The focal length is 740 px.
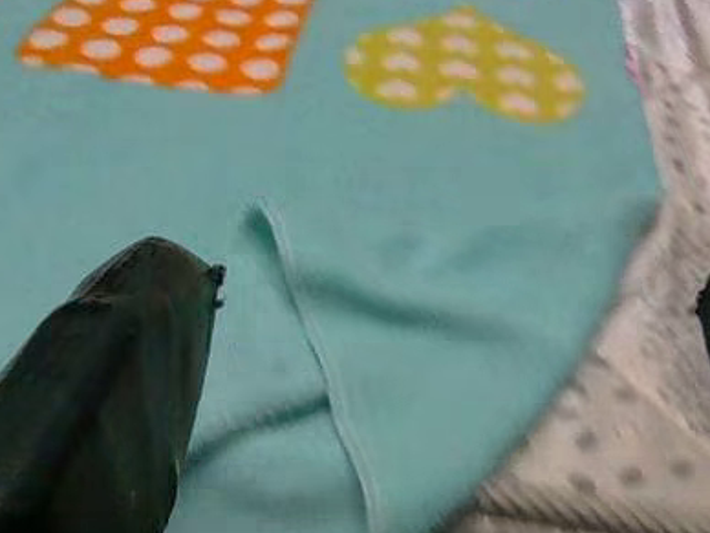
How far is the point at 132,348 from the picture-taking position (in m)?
0.07

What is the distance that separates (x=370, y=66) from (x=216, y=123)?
93 millimetres

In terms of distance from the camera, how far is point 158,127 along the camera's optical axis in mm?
345

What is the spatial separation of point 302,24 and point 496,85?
0.12 meters

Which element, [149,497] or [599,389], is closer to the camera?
[149,497]

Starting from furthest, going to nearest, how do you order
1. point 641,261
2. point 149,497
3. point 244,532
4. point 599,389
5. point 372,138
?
point 372,138
point 641,261
point 599,389
point 244,532
point 149,497

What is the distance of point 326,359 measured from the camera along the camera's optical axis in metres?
0.25

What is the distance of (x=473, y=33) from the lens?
1.399 ft

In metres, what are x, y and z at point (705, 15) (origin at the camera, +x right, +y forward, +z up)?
(0.226, 0.467, 0.162)

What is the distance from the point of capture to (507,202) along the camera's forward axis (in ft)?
1.04

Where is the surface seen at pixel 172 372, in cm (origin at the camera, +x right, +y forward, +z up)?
(-2.0, 8.7, -1.2)

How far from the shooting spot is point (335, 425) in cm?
23.3

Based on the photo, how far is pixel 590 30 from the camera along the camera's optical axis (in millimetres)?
438

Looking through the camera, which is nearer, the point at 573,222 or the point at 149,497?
the point at 149,497

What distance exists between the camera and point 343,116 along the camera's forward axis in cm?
35.9

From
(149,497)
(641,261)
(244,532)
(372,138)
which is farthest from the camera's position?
(372,138)

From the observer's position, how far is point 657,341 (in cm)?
27.2

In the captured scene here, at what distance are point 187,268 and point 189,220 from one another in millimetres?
208

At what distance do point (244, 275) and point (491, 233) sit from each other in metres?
0.10

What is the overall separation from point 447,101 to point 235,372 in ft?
0.63

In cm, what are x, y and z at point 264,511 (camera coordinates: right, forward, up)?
(-2.6, 22.0, -7.1)

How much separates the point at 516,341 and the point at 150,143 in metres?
0.18

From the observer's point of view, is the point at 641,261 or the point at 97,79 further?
the point at 97,79
